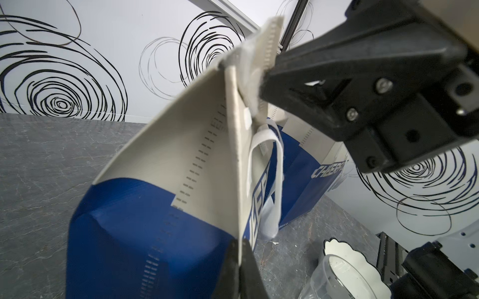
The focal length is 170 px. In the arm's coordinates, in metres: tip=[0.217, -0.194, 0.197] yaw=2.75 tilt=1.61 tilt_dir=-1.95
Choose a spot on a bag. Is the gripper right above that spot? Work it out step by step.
Bag: at (147, 227)
Where the gripper would land: (238, 245)
Offset right in the image ≈ -0.051 m
Offset up in the image ≈ 0.006 m
Image right, in the arm's axes = (cos(yaw), sin(yaw)) = (cos(2.75), sin(2.75)) = (-0.924, 0.382)
Image up, in the arm's axes = (-sin(yaw), cos(yaw)) = (-0.382, -0.924)
Move = offset right * image right + offset up * image up = -0.051 * (-0.924, 0.382) + 0.006 * (-0.382, -0.924) = (0.045, -0.025) m
Target = tip + move = (0.217, -0.194) + (0.045, -0.025) = (0.262, -0.219) m
Length of the move = sqrt(0.045^2 + (-0.025)^2) = 0.051 m
Lined up (within 0.02 m)? 0.051 >= 0.02, so no
